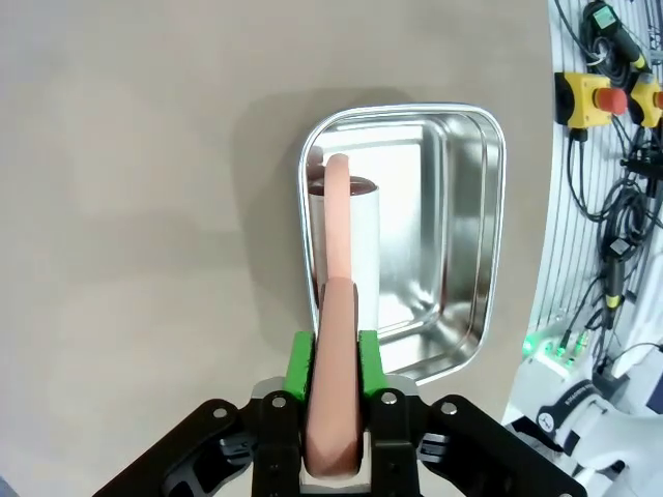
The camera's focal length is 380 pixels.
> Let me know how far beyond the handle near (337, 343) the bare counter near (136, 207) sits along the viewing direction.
6.9 cm
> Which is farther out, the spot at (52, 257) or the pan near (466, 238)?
the pan near (466, 238)
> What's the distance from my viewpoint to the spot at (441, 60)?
22.8 cm
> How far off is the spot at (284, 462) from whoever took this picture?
8.1 cm
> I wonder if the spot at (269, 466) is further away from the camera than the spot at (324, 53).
nope
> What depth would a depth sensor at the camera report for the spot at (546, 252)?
54.3 cm
